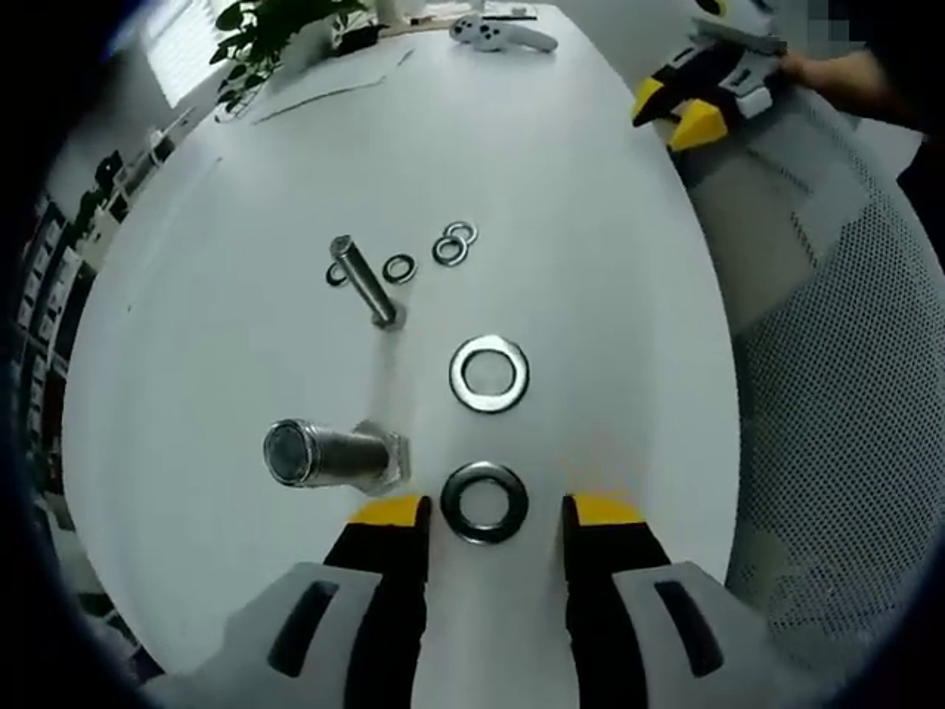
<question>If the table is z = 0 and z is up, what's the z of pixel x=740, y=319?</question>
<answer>0.0 cm</answer>
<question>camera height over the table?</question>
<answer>13.7 cm</answer>
